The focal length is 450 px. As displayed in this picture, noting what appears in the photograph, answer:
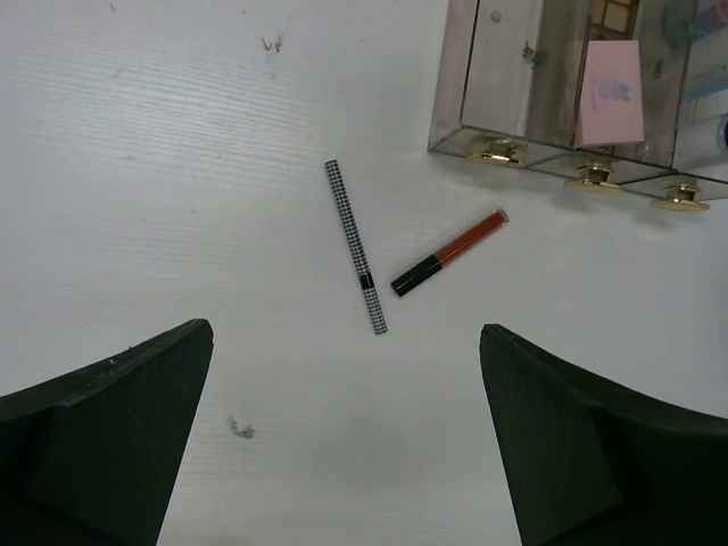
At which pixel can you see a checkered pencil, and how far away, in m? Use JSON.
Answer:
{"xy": [356, 245], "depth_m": 0.318}

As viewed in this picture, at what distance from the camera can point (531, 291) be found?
1.159 ft

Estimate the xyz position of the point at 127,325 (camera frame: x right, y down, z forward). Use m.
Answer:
(-0.155, 0.031, 0.296)

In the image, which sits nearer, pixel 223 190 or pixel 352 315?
pixel 223 190

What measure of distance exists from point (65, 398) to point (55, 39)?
29.9 centimetres

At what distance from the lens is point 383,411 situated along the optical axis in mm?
334

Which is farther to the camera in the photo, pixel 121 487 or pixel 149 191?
pixel 149 191

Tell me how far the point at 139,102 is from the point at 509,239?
282 millimetres

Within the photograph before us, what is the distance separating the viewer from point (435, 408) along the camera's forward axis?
0.342m

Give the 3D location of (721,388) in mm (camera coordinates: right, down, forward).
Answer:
(326, 97, 395)

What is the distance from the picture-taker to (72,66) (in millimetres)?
282

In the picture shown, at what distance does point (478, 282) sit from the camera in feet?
1.128

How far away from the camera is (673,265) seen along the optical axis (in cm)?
37.9

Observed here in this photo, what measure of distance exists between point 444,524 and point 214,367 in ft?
0.713

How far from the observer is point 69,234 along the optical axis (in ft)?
0.939

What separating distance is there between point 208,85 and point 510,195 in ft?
0.767

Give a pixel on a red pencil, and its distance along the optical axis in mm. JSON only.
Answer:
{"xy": [448, 253], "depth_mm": 328}

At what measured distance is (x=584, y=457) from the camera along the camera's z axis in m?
0.079
